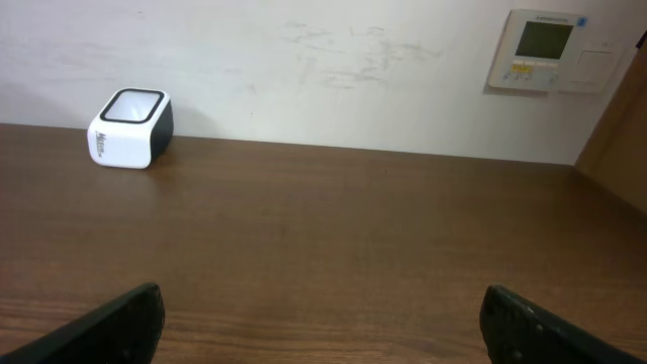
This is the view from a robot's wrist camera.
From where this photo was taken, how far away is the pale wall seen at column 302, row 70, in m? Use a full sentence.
The pale wall seen at column 302, row 70 lies at roughly 0.578 m from the camera.
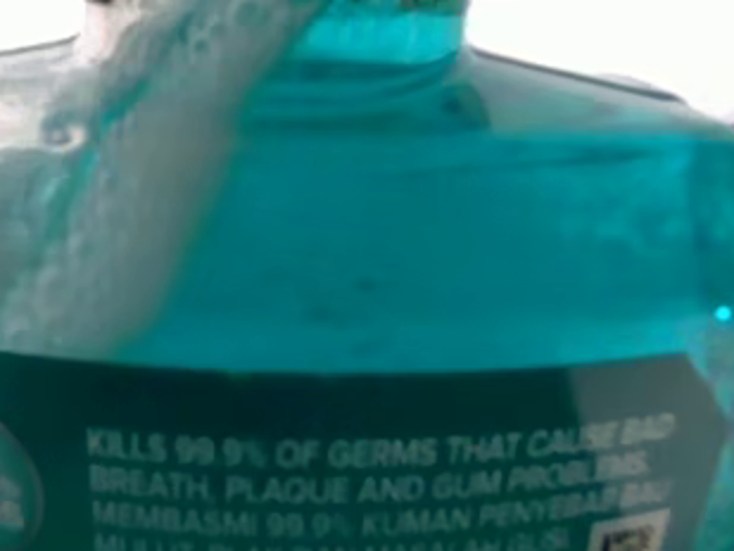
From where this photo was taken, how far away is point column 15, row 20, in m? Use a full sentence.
Point column 15, row 20 lies at roughly 0.197 m from the camera.
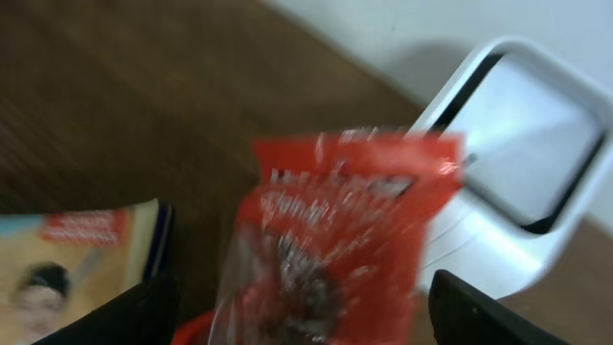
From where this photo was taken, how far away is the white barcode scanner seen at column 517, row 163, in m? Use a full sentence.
The white barcode scanner seen at column 517, row 163 lies at roughly 0.155 m from the camera.
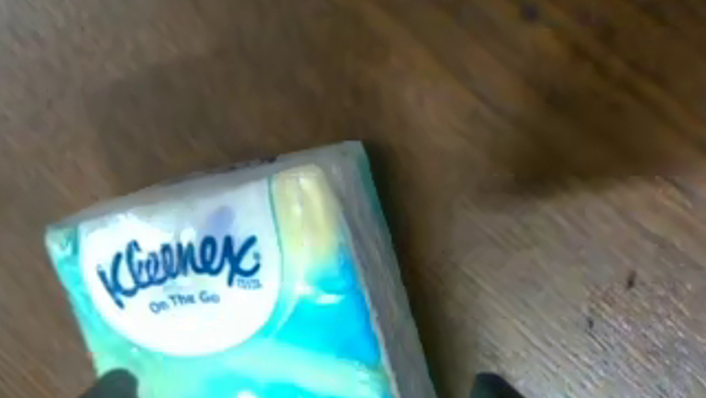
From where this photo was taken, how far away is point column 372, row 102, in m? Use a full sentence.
Point column 372, row 102 lies at roughly 0.124 m from the camera.
